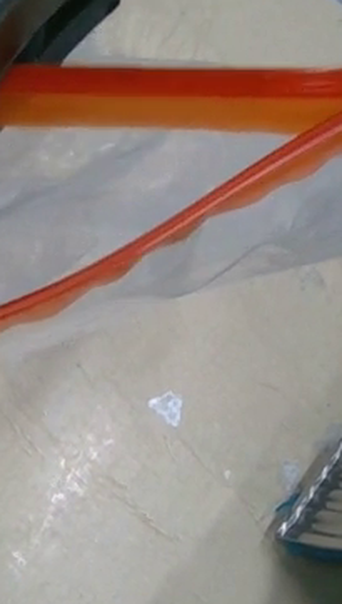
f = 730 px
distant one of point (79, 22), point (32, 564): point (32, 564)
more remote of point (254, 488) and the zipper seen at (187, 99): point (254, 488)
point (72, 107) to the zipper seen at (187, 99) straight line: 0.9 inches
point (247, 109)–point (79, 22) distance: 1.4 inches
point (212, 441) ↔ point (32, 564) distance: 4.1 inches
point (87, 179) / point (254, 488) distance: 7.0 inches
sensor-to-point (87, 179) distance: 15.2 inches
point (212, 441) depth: 13.7 inches
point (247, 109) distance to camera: 4.7 inches
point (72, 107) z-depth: 5.1 inches
